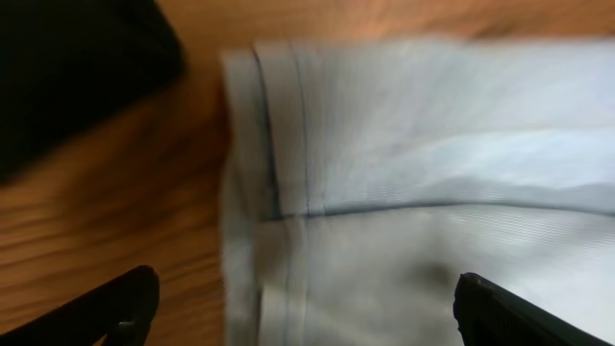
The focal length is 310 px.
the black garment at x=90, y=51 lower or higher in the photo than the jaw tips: Higher.
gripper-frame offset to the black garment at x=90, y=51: 73 mm to the left, 63 mm up, 41 mm forward.
